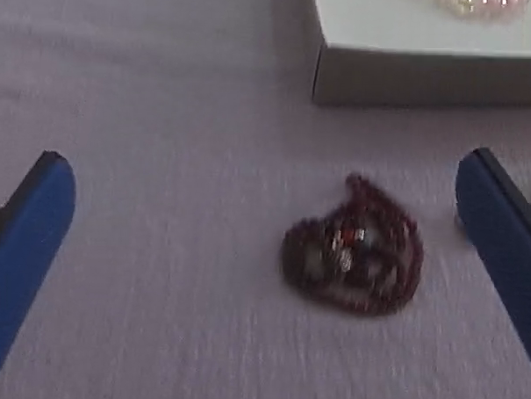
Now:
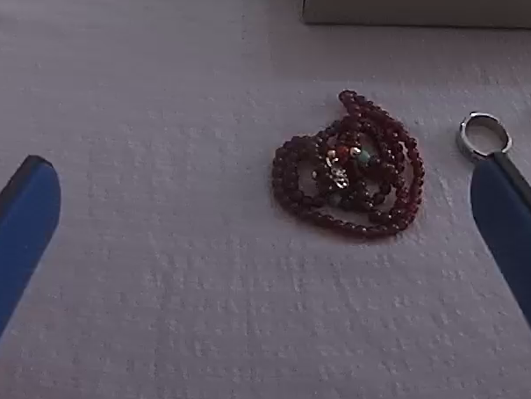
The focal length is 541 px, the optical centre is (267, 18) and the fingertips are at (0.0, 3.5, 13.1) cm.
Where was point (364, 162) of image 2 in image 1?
[368, 245]
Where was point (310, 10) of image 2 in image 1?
[319, 94]
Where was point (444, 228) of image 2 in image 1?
[440, 304]
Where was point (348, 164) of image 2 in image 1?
[353, 247]
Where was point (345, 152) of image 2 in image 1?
[350, 236]
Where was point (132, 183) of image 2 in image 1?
[148, 261]
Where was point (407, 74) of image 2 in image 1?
[410, 154]
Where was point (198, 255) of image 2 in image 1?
[212, 328]
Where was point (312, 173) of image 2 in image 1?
[318, 255]
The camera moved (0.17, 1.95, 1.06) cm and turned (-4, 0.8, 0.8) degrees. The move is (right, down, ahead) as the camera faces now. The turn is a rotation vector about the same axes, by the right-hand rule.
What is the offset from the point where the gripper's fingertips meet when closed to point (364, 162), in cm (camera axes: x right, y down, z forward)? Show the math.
Same point in image 1: (368, 245)
Lens distortion: too large to triangulate
Depth by eye ≈ 17.2 cm
Right of the camera ≈ 3.2 cm
Down from the camera ≈ 4.7 cm
Offset = (right, down, depth) - fingertips = (3.2, 4.7, 17.2) - (0.0, 3.5, 13.1) = (3.2, 1.2, 4.1) cm
Is that point where the fingertips would close? no
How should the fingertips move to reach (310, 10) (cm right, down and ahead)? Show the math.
Same point in image 1: (319, 94)
Lens distortion: small
Corrected for the turn = (319, 94) rotated by (4, -0.8, -0.8) degrees = (312, 55)
Disparity in y = 55 - 10 = 45 px
Pixels from centre = 55 - 18 = 37 px
Depth = (focal length · move down - pixels from centre · move ahead) / disparity = (541 · 1.95 - 37 · 1.06) / 45 = (1054.95 - 39.22) / 45 = 1015.73 / 45 = 22.6 cm
Right of the camera = (x - centre x) · depth / focal length = (310 - 267) · 22.6 / 541 = 1.8 cm
Down from the camera = (y - centre y) · depth / focal length = (10 - 18) · 22.6 / 541 = -0.3 cm
Offset = (right, down, depth) - fingertips = (1.8, -0.3, 22.6) - (0.0, 3.5, 13.1) = (1.8, -3.8, 9.5) cm
Is that point where the fingertips would close? no
